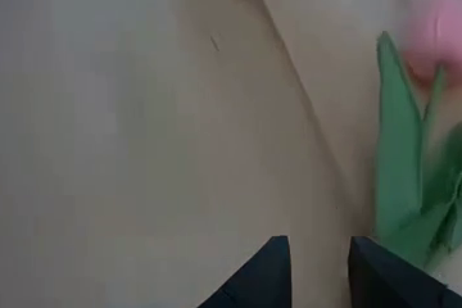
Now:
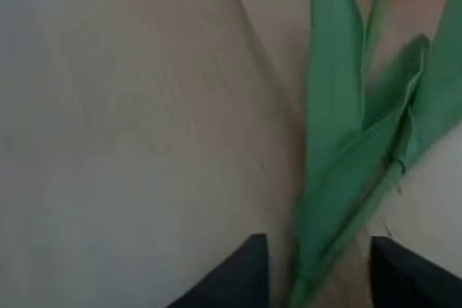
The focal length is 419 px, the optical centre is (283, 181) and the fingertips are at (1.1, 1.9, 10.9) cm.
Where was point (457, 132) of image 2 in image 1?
out of view
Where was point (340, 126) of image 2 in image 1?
[403, 207]
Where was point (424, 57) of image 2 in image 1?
out of view
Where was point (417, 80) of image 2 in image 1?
out of view
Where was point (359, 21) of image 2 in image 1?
[419, 120]
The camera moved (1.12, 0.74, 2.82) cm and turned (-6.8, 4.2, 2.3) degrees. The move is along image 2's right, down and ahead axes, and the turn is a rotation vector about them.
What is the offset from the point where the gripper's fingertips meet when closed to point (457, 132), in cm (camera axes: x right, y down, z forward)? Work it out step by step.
Match in image 1: out of view, so can't triangulate
Depth by eye ≈ 13.9 cm
Right of the camera = (x - centre x) * depth / focal length = (457 - 283) * 13.9 / 419 = 5.8 cm
Down from the camera = (y - centre y) * depth / focal length = (132 - 181) * 13.9 / 419 = -1.6 cm
From the fingertips = (right, down, depth) - fingertips = (5.8, -1.6, 13.9) - (1.1, 1.9, 10.9) = (4.7, -3.5, 3.0) cm
Between the fingers? no
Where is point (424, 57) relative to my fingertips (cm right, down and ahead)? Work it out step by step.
Match in image 1: out of view, so can't triangulate
Depth by eye ≈ 14.0 cm
Right of the camera = (x - centre x) * depth / focal length = (424 - 283) * 14.0 / 419 = 4.7 cm
Down from the camera = (y - centre y) * depth / focal length = (57 - 181) * 14.0 / 419 = -4.1 cm
From the fingertips = (right, down, depth) - fingertips = (4.7, -4.1, 14.0) - (1.1, 1.9, 10.9) = (3.6, -6.0, 3.1) cm
Between the fingers? no
